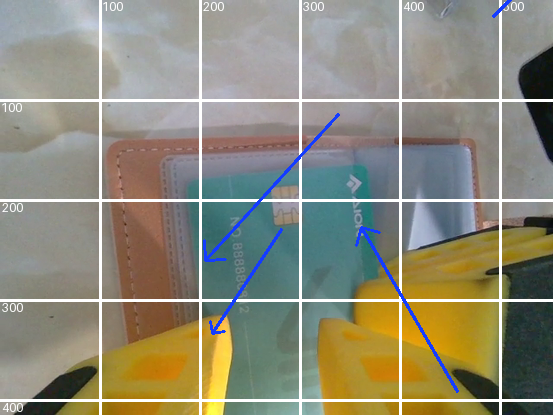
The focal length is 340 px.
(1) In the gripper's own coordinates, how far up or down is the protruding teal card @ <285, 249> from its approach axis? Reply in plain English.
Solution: A correction of 17 mm up.
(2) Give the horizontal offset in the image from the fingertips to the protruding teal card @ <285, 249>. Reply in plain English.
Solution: From here, 3 mm to the right.
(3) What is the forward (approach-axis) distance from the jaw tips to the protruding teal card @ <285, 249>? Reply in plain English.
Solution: About 16 mm along the axis.
